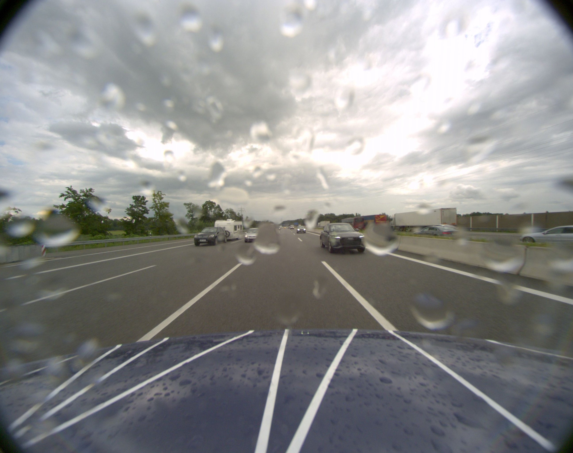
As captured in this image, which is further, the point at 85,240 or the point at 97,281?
the point at 85,240

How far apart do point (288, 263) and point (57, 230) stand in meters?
34.1

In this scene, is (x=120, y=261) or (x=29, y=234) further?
(x=29, y=234)

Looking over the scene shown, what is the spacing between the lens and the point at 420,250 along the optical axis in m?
9.67

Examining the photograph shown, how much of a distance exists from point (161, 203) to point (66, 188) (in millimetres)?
14602

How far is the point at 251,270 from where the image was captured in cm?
781

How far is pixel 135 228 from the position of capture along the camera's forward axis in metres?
37.9

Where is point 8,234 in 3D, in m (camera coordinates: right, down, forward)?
(-28.07, 0.59, 20.27)

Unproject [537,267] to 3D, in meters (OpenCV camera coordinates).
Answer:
(6.38, 0.99, 5.14)

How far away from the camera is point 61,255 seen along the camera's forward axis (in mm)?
14984

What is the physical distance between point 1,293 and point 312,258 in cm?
1037

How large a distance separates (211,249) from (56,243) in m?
18.7

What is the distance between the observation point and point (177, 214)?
43.3 m

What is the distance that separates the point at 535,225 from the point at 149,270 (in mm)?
48369

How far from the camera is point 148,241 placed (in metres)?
27.5

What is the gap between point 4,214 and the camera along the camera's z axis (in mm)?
20907

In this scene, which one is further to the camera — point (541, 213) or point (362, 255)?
point (541, 213)

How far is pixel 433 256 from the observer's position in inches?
343

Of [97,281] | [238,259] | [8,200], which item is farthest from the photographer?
[8,200]

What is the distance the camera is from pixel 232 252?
1359 centimetres

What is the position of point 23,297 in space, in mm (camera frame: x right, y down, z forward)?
(-6994, 1827, 5337)

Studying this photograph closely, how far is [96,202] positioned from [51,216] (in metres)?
4.75

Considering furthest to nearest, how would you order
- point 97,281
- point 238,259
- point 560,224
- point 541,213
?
point 541,213
point 560,224
point 238,259
point 97,281
